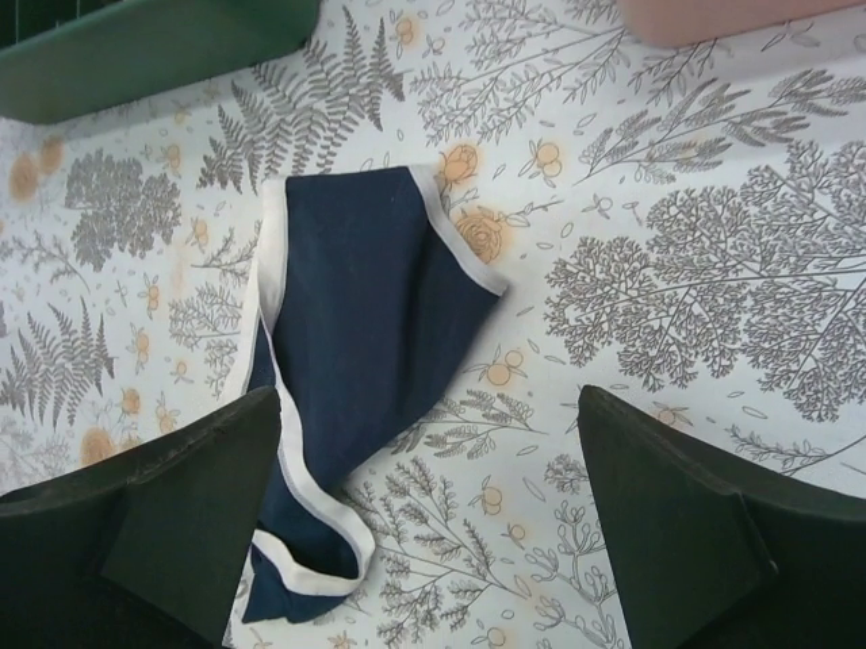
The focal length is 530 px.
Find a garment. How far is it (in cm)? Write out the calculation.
Location: (371, 298)
Edge pixels: (312, 618), (397, 169)
Span in pixels = √((397 − 312)² + (618 − 169)²) = 457 px
True span ≈ 24.0 cm
Depth = focal length × true span ÷ span in pixels = 530 × 24.0 ÷ 457 = 27.8 cm
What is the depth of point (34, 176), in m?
0.424
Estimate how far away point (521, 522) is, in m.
0.253
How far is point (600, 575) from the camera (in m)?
0.237
